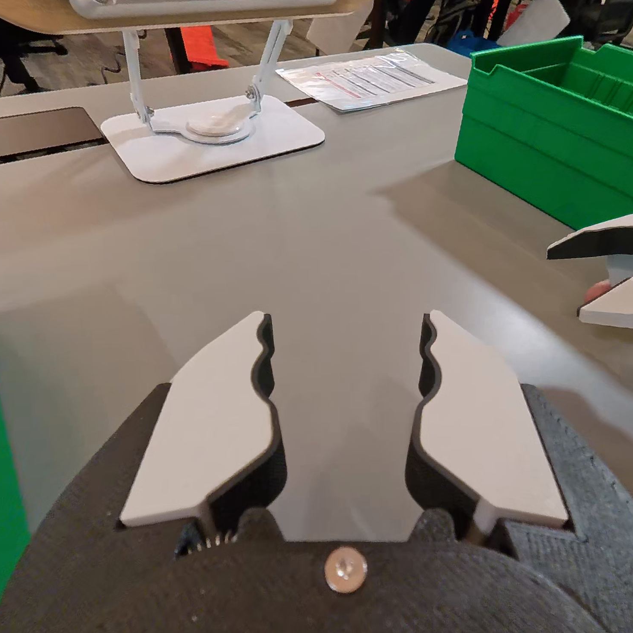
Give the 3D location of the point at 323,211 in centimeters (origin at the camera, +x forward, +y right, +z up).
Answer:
(34.4, 1.0, 10.0)

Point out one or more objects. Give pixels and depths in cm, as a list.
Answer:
- bare grey table (296, 244): 31.1 cm
- green bin (607, 132): 26.8 cm
- plastic-sleeved sheet (367, 79): 58.7 cm
- white stand (212, 137): 42.0 cm

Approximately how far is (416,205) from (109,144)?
1.130 ft

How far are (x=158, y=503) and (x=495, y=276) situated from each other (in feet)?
0.97

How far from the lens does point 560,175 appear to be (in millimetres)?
316

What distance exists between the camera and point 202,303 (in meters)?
0.27

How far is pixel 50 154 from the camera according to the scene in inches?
15.82

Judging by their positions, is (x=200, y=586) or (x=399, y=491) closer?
(x=200, y=586)

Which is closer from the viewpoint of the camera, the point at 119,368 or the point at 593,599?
the point at 593,599

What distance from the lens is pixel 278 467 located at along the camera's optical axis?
7.3cm

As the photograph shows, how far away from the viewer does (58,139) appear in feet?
1.39

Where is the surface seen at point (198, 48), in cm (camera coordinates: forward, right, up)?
(256.4, -78.1, 181.1)

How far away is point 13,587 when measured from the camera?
0.178 ft

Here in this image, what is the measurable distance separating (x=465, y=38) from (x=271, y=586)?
3.38 metres

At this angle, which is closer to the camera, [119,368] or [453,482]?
[453,482]

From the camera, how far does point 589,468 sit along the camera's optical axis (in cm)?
6.2

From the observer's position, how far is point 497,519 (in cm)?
5.6

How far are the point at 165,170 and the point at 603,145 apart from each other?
1.332 ft
